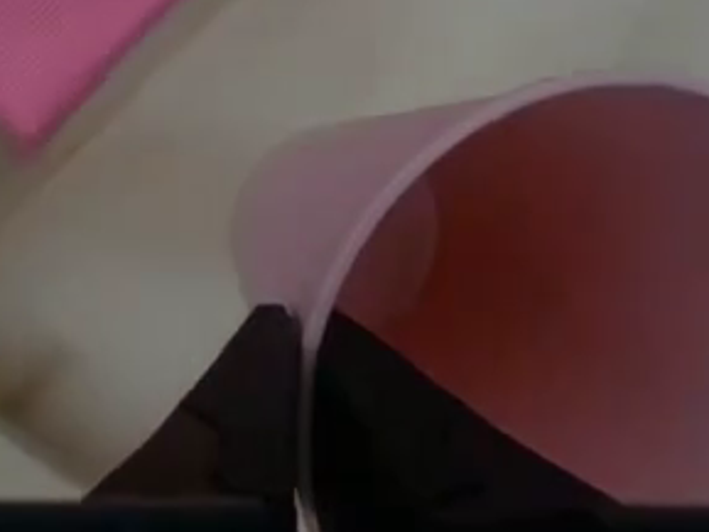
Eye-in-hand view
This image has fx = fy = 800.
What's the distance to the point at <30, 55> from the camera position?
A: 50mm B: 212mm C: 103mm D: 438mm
B
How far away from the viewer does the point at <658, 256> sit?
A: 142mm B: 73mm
A
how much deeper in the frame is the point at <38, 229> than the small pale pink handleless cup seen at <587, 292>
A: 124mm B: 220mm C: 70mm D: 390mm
C
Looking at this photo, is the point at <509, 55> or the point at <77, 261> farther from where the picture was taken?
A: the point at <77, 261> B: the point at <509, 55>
B
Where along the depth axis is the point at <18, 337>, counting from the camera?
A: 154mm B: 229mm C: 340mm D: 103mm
B
